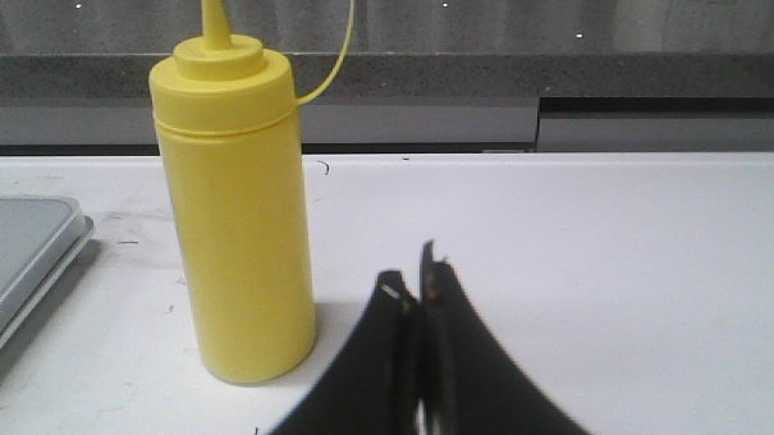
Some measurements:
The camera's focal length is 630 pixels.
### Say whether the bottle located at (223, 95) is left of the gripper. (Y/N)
Y.

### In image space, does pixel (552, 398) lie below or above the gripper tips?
Below.

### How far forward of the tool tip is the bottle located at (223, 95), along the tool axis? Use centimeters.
15.4cm.

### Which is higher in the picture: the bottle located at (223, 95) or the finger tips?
The bottle located at (223, 95).

